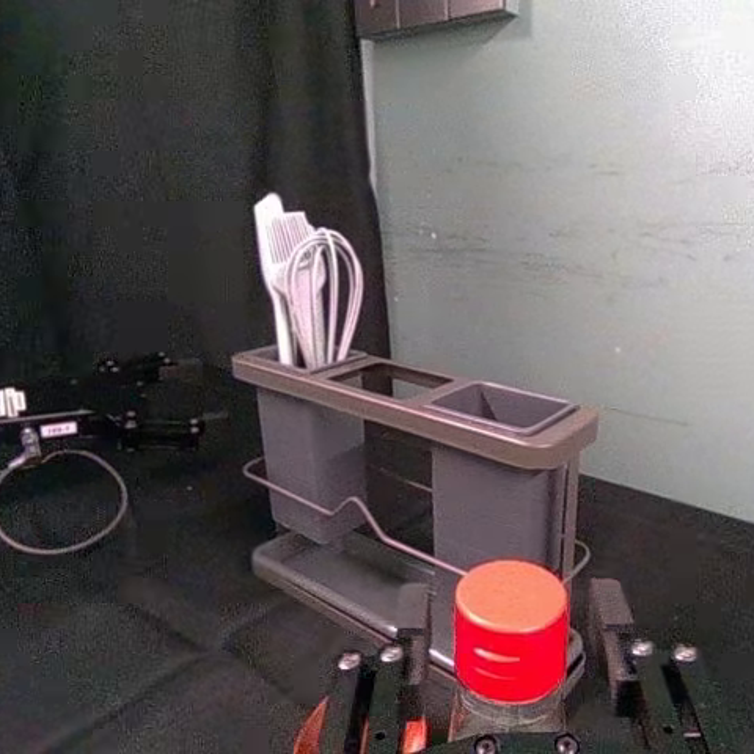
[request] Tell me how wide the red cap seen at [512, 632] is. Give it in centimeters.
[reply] 2.8 cm
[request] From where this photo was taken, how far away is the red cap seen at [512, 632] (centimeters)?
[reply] 14.3 cm
